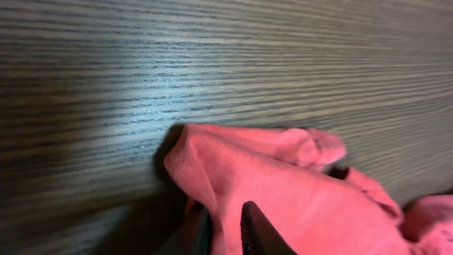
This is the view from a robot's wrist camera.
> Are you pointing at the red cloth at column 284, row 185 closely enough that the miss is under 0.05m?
Yes.
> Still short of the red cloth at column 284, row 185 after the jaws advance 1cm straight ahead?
Yes.
